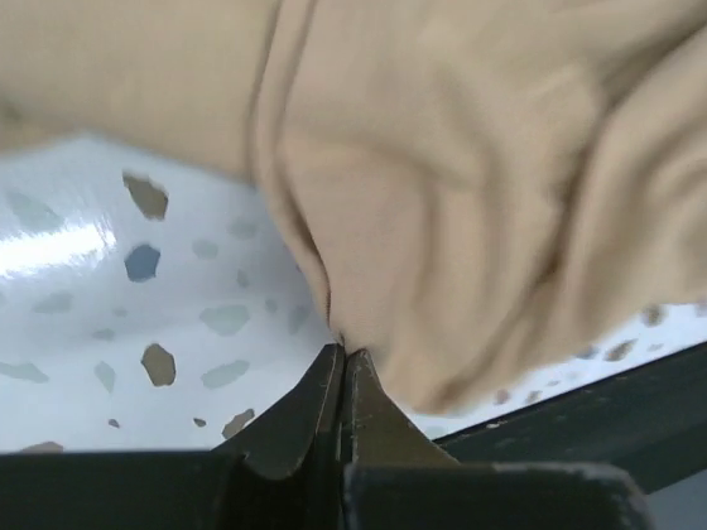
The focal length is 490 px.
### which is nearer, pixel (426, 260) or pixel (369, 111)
It's pixel (369, 111).

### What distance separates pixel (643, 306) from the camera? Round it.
It's about 9 in away.

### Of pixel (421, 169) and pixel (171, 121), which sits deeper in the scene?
I think pixel (421, 169).

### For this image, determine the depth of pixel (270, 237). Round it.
Pixel (270, 237) sits about 8 in away.

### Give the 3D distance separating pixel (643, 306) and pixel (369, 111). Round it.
Estimated: 6 in.

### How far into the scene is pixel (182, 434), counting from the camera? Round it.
The depth is 9 in.

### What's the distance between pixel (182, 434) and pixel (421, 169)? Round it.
Around 6 in.

